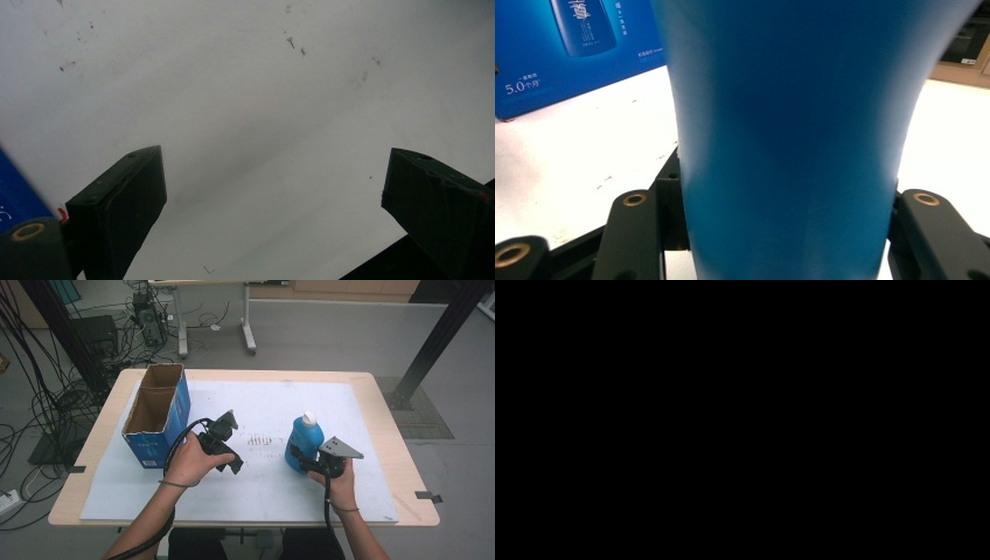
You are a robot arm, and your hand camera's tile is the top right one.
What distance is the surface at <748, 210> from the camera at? The surface at <748, 210> lies at roughly 56 mm from the camera.
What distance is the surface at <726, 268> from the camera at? The surface at <726, 268> lies at roughly 67 mm from the camera.
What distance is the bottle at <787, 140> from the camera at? The bottle at <787, 140> lies at roughly 47 mm from the camera.
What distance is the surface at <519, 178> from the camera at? The surface at <519, 178> lies at roughly 203 mm from the camera.
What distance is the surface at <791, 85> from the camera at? The surface at <791, 85> lies at roughly 43 mm from the camera.
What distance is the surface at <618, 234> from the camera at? The surface at <618, 234> lies at roughly 60 mm from the camera.
